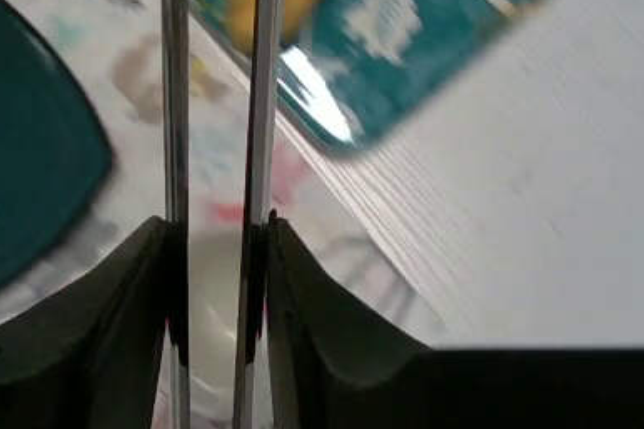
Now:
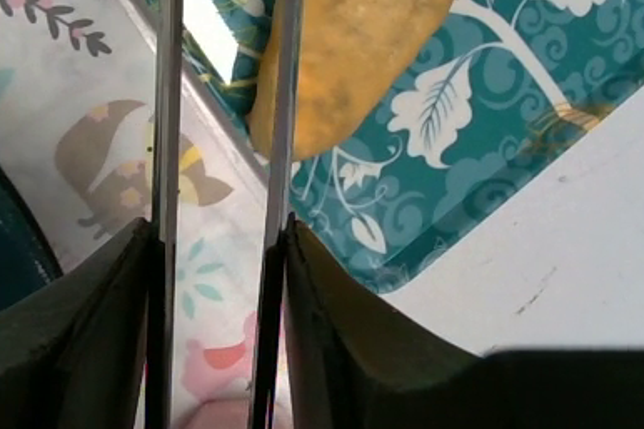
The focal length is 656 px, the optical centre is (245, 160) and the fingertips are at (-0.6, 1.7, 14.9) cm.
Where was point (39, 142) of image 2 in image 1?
[102, 66]
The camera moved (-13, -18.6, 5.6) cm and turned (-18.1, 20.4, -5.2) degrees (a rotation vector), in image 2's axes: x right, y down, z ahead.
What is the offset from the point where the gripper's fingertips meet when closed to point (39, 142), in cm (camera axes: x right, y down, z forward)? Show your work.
Same point in image 1: (102, 66)
Lens distortion: small
With the camera's turn undone = (102, 66) rotated by (18.1, -20.4, 5.2) degrees = (-191, -234)
Parallax in y = -234 - 142 = -376 px
Pixels from centre = -234 - 160 = -394 px
Depth = (focal length × move down - pixels from centre × move ahead) / parallax = (656 × (-18.6) - (-394) × 5.6) / (-376) = (-12201.6 - (-2206.4)) / (-376) = -9995.2 / (-376) = 26.6 cm
Right of the camera = (x - centre x) × depth / focal length = (39 - 245) × 26.6 / 656 = -8.4 cm
Down from the camera = (y - centre y) × depth / focal length = (142 - 160) × 26.6 / 656 = -0.7 cm
From the fingertips = (right, down, depth) - fingertips = (-8.4, -0.7, 26.6) - (-0.6, 1.7, 14.9) = (-7.8, -2.4, 11.7) cm
Between the fingers? no
